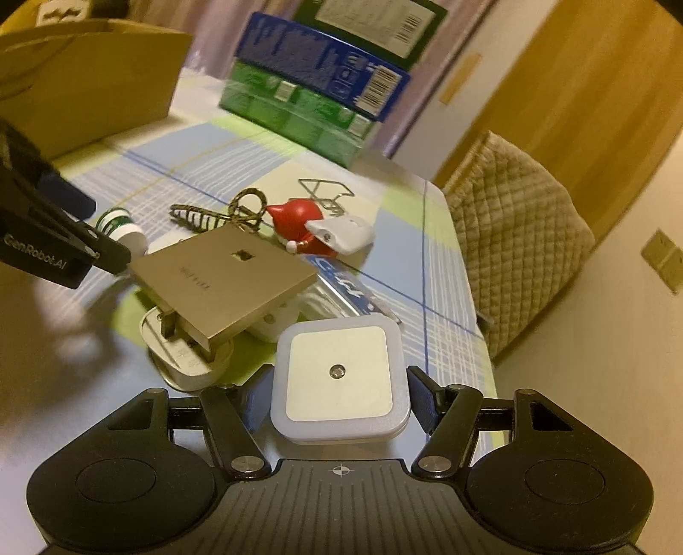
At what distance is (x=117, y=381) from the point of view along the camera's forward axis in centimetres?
13.6

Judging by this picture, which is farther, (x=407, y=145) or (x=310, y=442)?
(x=407, y=145)

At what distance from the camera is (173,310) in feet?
0.476

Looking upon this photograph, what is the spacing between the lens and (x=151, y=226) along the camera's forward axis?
0.222m

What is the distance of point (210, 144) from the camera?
35.5 cm

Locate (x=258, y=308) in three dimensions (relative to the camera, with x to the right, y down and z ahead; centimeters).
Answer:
(-4.2, 0.7, 16.0)

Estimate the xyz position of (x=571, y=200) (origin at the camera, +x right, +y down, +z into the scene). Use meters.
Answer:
(0.553, -0.230, 0.597)

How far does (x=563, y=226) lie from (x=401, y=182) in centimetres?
42.1

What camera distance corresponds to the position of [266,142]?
433 mm

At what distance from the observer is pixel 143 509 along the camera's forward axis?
0.125ft

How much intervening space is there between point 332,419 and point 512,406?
2.71 inches

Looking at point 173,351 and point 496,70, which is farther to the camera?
point 496,70

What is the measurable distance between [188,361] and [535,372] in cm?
87.8

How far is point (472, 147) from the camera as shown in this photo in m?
0.605

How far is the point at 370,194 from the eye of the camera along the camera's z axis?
46.7 centimetres

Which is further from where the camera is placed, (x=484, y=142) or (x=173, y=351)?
(x=484, y=142)

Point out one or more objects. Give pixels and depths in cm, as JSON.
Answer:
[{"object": "white square night light", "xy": [340, 378], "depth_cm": 13.2}, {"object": "white plug", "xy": [184, 354], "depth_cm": 14.7}, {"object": "blue packet", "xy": [342, 280], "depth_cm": 22.0}]

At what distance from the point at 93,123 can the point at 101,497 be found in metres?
0.375
